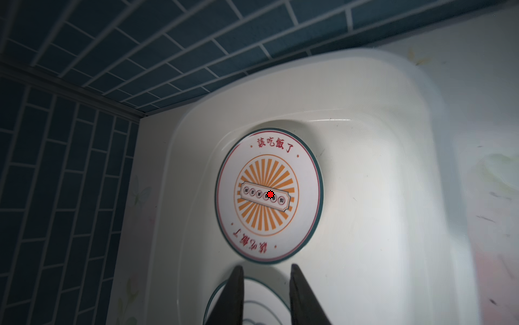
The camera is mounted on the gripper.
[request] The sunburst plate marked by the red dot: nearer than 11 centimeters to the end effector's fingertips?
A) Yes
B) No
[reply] B) No
